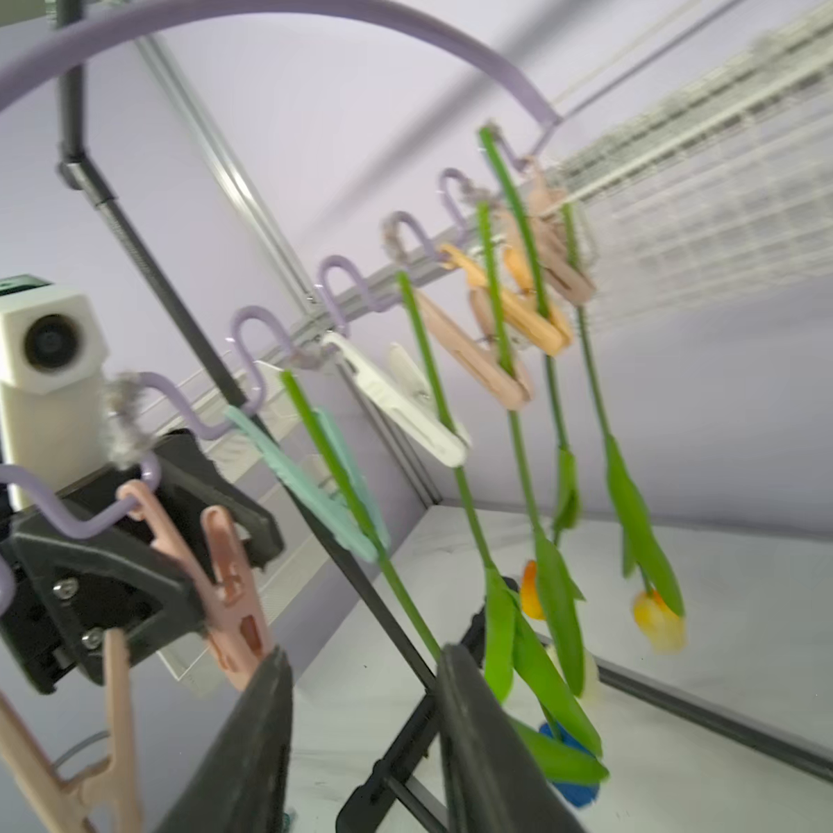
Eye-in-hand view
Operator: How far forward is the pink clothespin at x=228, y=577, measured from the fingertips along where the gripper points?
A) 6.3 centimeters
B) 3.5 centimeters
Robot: A
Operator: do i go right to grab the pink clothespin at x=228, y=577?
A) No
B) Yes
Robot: A
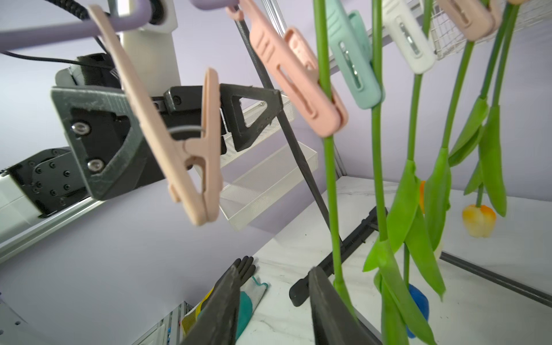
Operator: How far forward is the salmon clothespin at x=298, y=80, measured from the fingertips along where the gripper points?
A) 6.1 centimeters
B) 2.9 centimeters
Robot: B
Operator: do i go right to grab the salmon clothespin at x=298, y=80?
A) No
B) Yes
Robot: B
